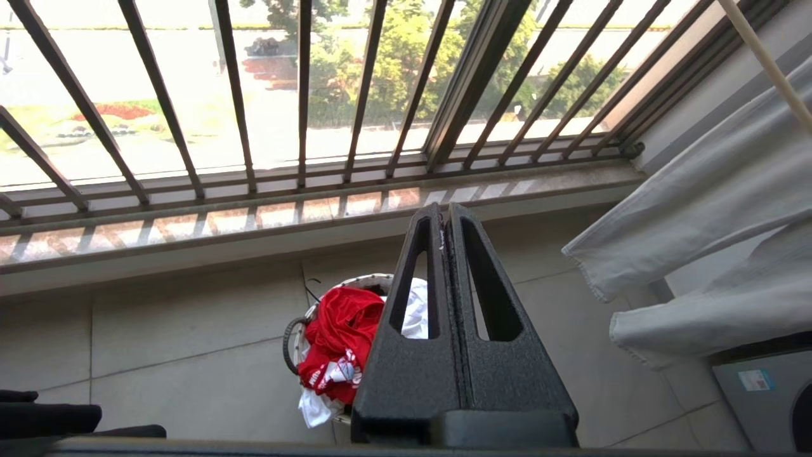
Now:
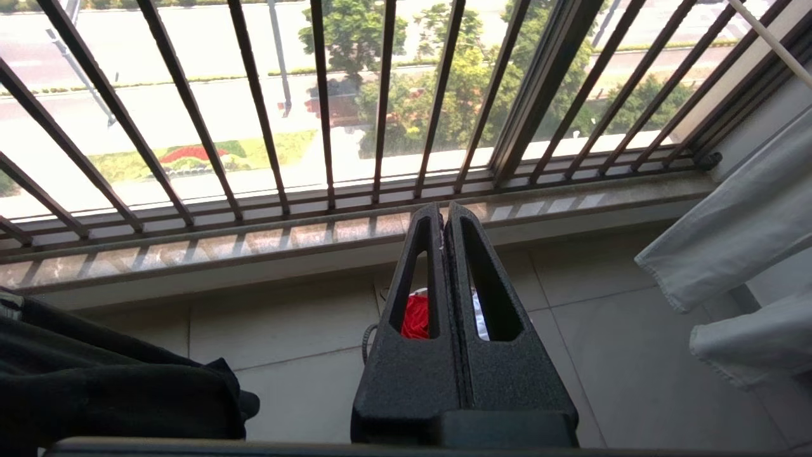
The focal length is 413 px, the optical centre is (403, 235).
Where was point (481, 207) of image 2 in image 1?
[413, 192]
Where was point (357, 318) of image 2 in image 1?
[284, 307]
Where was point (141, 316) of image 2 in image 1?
[29, 309]
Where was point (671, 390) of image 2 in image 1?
[590, 368]
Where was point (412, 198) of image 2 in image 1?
[342, 183]
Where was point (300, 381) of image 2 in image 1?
[221, 375]
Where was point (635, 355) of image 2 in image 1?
[560, 335]
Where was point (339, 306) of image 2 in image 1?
[264, 294]
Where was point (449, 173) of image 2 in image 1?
[382, 156]
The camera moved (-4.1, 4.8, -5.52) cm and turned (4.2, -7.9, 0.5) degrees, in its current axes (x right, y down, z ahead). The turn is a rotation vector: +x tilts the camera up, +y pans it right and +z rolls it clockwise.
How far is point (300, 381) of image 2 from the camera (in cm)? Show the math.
Match in image 1: (221, 375)
Lens distortion: small
With the camera's turn undone = (221, 375) rotated by (-4.2, 7.9, -0.5) degrees = (283, 403)
Shift in y = 403 − 381 = 22 px
Pixels from centre = 403 − 235 = 168 px
Depth = (focal length × move down − pixels from centre × move ahead) ÷ shift = (413 × 4.8 − 168 × (-5.52)) ÷ 22 = (1982.4 − (-927.36)) ÷ 22 = 2909.76 ÷ 22 = 132.3 cm
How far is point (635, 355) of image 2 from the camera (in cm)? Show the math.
Match in image 1: (560, 335)
Lens distortion: small
With the camera's turn undone = (560, 335) rotated by (-4.2, 7.9, -0.5) degrees = (635, 374)
Shift in y = 374 − 355 = 19 px
Pixels from centre = 374 − 235 = 139 px
Depth = (focal length × move down − pixels from centre × move ahead) ÷ shift = (413 × 4.8 − 139 × (-5.52)) ÷ 19 = (1982.4 − (-767.28)) ÷ 19 = 2749.68 ÷ 19 = 144.7 cm
